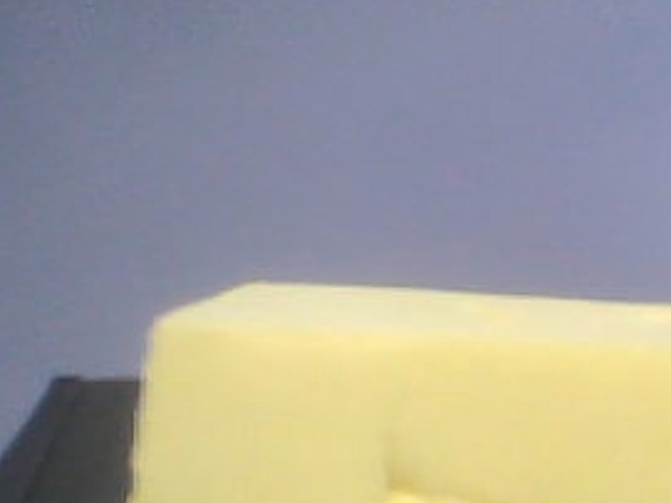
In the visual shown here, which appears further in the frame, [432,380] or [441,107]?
[441,107]

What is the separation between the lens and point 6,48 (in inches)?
78.37

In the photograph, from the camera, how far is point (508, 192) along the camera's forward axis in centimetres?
173.8

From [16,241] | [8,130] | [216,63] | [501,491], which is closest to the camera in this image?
[501,491]

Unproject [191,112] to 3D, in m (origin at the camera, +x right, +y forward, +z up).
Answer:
(-0.216, 1.873, 0.210)

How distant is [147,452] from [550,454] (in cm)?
2.8

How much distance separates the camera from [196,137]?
1832 mm

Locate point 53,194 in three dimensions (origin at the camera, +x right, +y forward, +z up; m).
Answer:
(-0.379, 1.732, 0.081)

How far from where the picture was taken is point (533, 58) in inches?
78.53

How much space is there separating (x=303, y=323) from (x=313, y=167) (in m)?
1.696

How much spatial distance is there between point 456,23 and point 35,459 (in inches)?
79.41

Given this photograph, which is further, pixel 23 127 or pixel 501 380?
pixel 23 127

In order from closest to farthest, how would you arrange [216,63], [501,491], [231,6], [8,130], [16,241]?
1. [501,491]
2. [16,241]
3. [8,130]
4. [216,63]
5. [231,6]

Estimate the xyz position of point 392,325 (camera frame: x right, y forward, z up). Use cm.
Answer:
(0.4, 8.9, -0.5)

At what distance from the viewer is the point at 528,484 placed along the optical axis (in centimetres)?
8.6

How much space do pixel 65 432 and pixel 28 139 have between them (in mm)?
1772

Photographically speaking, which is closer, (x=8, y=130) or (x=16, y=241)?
(x=16, y=241)

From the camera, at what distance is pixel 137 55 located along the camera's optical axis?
6.523ft

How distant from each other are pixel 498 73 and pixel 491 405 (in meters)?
1.916

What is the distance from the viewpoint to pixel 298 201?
1725 millimetres

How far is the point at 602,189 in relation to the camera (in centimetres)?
174.3

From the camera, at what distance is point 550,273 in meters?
1.614
